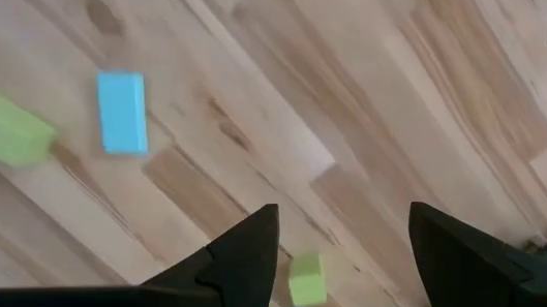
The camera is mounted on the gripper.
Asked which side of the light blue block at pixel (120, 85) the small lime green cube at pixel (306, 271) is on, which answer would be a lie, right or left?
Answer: left
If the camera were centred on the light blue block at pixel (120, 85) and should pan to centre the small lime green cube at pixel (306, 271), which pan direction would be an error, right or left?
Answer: left
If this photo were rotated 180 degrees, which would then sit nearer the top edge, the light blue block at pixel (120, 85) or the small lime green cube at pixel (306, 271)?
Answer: the small lime green cube
